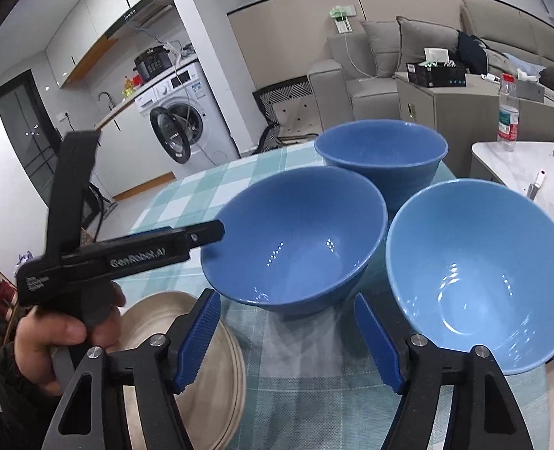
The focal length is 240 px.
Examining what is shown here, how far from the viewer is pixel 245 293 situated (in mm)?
201

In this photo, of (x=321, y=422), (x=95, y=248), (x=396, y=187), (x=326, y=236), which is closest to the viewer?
(x=95, y=248)

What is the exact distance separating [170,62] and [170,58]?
6.7 cm

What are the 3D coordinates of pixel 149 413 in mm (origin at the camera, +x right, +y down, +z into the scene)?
(-35, 50, 41)

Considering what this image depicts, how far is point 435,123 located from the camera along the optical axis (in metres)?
0.539

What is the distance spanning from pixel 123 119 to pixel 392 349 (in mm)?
2283

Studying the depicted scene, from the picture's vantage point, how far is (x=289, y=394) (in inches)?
6.50

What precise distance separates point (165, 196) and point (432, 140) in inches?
23.68

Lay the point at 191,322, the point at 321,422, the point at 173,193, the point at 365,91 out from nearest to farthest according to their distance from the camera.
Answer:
the point at 191,322, the point at 321,422, the point at 173,193, the point at 365,91

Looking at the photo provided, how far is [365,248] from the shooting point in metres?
0.189

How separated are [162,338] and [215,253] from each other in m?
0.144

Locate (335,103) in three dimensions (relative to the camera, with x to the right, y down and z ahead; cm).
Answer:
(30.4, -64.5, 110.5)

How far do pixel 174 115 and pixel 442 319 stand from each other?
62.01 inches

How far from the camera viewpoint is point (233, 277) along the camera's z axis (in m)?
0.211

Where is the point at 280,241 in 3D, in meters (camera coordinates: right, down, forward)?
(0.004, 0.019, 0.268)

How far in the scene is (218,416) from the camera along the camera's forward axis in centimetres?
14.9

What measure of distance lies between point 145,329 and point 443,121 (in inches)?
33.08

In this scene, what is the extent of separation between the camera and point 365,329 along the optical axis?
9.2cm

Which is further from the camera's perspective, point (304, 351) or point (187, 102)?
point (187, 102)

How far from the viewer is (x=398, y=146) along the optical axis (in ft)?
0.972

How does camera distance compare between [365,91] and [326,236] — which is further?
[365,91]

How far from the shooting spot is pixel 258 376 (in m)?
0.186

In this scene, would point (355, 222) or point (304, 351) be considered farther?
point (355, 222)
